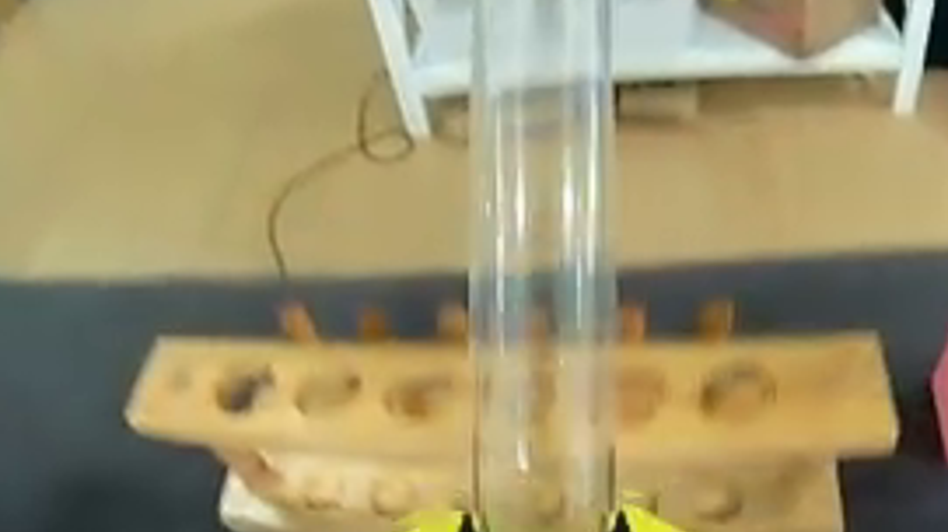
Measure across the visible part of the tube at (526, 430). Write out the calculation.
Physical size ≈ 2.1 cm
Opposite edges: (476, 431), (609, 429)
Size in pixels = √((609 - 476)² + (431 - 429)²) = 133 px
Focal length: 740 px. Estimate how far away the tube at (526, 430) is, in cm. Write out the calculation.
Depth = focal length × physical size / size in pixels = 740 × 2.1 / 133 = 11.7 cm
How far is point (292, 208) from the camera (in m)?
1.612
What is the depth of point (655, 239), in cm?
139.9
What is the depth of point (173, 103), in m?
2.002
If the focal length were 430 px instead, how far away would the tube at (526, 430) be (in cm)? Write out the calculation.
Depth = focal length × physical size / size in pixels = 430 × 2.1 / 133 = 6.8 cm
